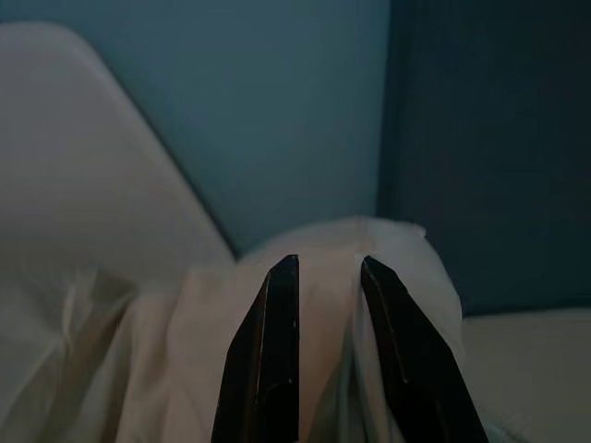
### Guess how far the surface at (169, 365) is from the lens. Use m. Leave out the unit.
0.137

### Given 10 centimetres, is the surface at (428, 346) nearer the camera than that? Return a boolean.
True

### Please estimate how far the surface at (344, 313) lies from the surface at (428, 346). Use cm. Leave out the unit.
2.5

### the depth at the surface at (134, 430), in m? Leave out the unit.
0.128

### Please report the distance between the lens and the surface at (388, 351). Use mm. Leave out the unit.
81

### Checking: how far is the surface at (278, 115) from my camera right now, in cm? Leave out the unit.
41.4

